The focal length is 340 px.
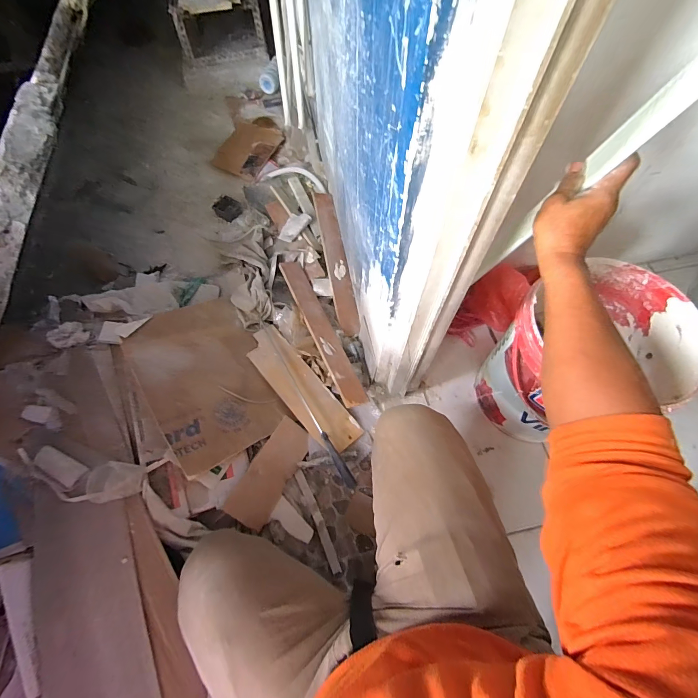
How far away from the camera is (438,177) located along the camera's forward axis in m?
0.369

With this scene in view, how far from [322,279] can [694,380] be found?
872 millimetres

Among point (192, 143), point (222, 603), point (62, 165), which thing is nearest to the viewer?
point (222, 603)

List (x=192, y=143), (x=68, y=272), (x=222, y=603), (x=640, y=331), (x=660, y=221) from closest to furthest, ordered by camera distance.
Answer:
(x=222, y=603) < (x=640, y=331) < (x=660, y=221) < (x=68, y=272) < (x=192, y=143)

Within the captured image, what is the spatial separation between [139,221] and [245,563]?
1164 mm

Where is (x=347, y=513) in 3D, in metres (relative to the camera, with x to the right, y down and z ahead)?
(-0.004, 0.403, 0.826)

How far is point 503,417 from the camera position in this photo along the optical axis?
0.840m

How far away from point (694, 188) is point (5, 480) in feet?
5.695

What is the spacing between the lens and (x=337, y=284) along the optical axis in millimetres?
1048

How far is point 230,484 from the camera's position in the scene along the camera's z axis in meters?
0.788

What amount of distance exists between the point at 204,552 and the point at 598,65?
107.8 centimetres

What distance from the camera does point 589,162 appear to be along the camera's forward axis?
0.408 meters

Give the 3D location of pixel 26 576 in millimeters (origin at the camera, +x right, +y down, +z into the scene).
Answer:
(-573, 403, 600)

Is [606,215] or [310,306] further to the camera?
[310,306]

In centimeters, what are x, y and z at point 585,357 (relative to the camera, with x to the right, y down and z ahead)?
(24.2, 0.8, 34.7)

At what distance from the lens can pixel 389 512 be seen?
1.756ft

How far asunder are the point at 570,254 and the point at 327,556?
76.0cm

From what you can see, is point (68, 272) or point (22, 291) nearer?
point (22, 291)

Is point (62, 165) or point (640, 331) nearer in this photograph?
point (640, 331)

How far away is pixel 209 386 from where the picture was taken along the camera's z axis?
82.5 centimetres

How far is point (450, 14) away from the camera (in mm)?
255

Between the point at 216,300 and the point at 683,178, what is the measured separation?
1.264 meters

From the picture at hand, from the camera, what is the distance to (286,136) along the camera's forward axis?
1449mm
